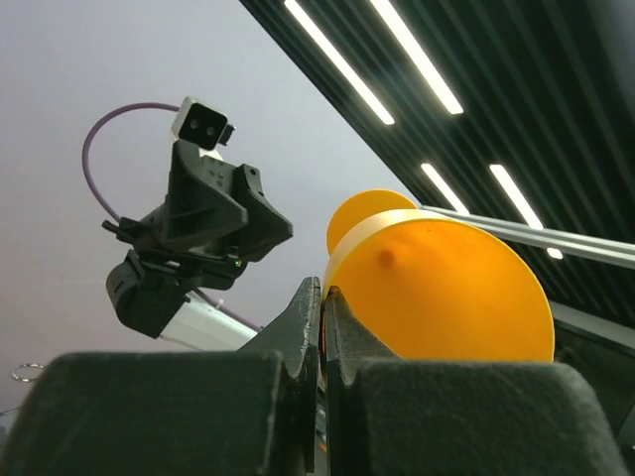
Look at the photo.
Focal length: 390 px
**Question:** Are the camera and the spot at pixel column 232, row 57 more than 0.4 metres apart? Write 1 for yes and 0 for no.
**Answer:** 1

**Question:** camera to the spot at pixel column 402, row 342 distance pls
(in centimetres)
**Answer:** Maybe 19.0 centimetres.

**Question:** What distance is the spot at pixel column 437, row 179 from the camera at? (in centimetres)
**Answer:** That's 341.4 centimetres.

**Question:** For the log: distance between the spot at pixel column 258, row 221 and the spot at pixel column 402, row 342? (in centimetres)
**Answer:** ~20.8 centimetres

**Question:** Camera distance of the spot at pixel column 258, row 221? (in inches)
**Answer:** Roughly 14.2 inches from the viewpoint.

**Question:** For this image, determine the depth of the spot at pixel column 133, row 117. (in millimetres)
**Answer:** Around 711 millimetres.

